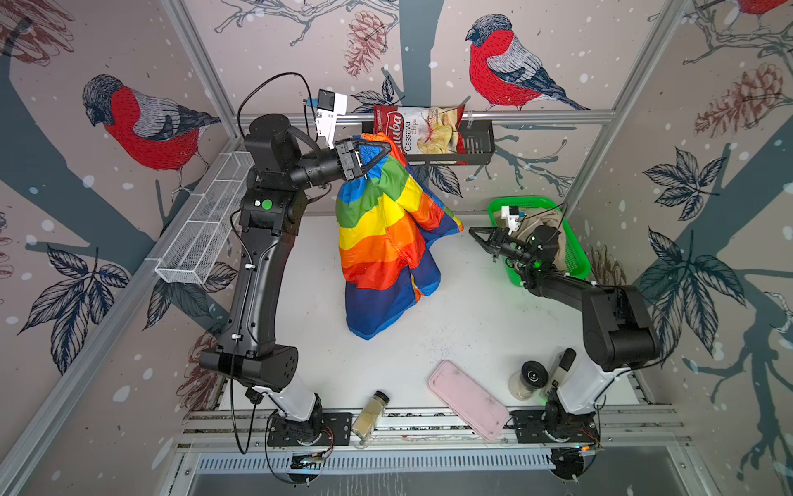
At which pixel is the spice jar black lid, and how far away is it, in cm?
(374, 408), 75.1 cm
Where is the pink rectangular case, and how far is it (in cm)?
(473, 404), 75.6 cm
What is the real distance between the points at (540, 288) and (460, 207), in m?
0.623
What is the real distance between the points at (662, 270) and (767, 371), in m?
0.283
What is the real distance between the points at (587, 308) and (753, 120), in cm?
50.5
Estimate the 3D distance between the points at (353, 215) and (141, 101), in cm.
53.4
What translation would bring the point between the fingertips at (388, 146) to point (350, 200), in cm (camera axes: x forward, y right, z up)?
7.8, -8.5, -8.9
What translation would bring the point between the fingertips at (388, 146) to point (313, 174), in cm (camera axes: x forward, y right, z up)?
-5.6, -12.0, -6.4
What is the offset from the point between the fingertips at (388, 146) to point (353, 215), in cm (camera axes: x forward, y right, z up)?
10.1, -8.2, -12.0
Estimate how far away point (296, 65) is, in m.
0.864
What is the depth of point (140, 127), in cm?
66.1
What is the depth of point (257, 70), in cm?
87.0
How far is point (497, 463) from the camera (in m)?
0.701
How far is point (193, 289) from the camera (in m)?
0.798
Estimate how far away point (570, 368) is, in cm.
80.0
